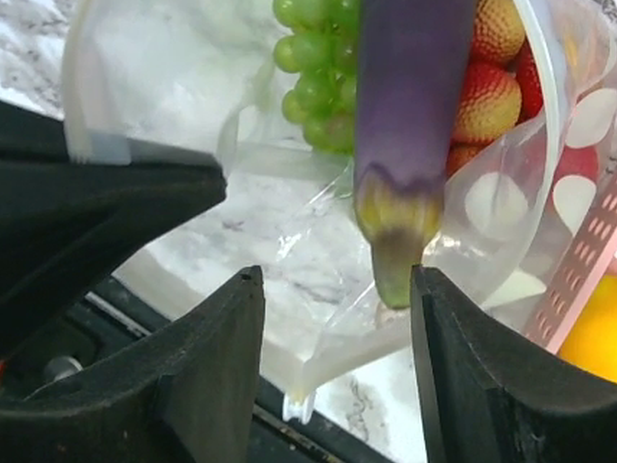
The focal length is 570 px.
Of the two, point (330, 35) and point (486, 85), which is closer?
point (486, 85)

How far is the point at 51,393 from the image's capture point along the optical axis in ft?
0.25

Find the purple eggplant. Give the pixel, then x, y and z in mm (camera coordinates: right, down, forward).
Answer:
(411,31), at (38, -74, 204)

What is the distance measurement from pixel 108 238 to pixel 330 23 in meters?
0.16

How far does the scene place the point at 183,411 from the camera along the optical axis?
8.6 centimetres

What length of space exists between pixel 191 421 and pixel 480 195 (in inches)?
5.84

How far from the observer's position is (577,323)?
0.27 metres

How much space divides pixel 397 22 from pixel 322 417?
0.872 feet

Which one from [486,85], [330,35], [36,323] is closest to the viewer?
[36,323]

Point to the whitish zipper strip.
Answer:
(80, 18)

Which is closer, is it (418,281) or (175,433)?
(175,433)

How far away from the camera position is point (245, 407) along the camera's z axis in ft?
0.42

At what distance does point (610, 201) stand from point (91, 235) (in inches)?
9.71

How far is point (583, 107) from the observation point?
0.726 feet

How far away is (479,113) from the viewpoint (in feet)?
0.76

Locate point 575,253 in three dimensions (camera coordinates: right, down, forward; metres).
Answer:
(0.144, 0.012, 0.293)

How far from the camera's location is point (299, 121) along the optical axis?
28.7 cm

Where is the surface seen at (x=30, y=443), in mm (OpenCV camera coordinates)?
(-23, 17, 49)

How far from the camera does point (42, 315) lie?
157 mm
